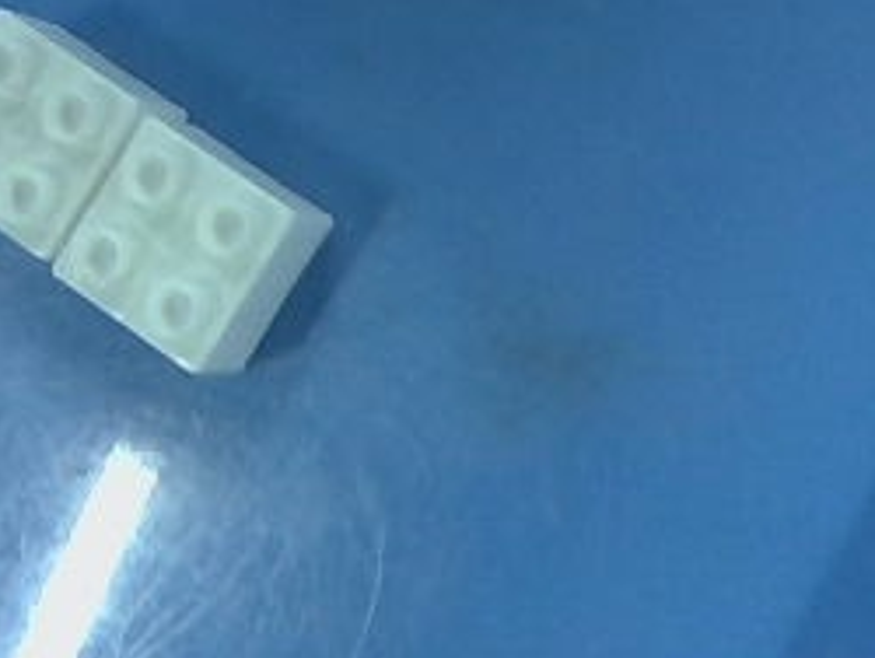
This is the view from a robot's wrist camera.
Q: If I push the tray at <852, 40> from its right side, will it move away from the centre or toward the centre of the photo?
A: Toward the centre.
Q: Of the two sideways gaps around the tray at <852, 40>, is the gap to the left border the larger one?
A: Yes.
